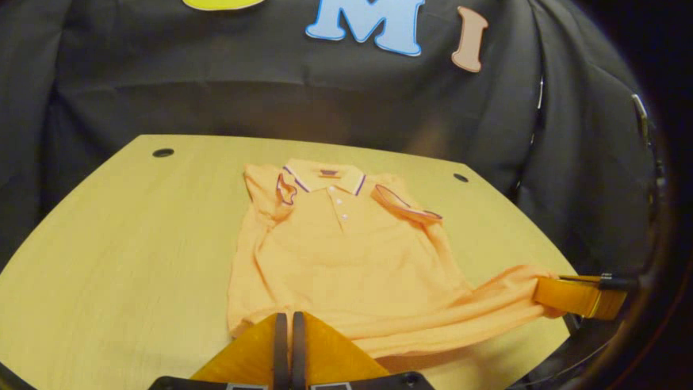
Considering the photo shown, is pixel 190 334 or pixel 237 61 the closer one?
pixel 190 334

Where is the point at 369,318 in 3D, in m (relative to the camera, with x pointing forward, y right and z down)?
(0.262, 0.033, 0.159)

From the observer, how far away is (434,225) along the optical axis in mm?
469

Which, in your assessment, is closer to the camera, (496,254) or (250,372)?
(250,372)

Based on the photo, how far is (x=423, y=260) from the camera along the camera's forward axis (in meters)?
0.396

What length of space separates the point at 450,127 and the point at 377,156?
14.73 inches

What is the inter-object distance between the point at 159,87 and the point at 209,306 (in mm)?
798

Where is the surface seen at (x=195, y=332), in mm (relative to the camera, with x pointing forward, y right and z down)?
(195, -150, 168)

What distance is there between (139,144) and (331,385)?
82.9 centimetres

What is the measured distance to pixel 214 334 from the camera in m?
0.203

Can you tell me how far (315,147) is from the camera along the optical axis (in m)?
0.770

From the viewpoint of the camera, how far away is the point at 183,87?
2.040ft

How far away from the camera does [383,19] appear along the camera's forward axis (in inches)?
25.75

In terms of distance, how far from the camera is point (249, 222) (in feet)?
1.248

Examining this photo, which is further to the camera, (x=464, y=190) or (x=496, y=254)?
(x=464, y=190)

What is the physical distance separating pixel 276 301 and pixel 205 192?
298mm

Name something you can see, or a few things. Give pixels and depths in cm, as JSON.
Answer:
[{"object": "orange polo shirt", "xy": [335, 258], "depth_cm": 36.0}, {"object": "wooden table", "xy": [121, 266], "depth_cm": 22.5}]

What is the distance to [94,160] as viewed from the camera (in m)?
0.618
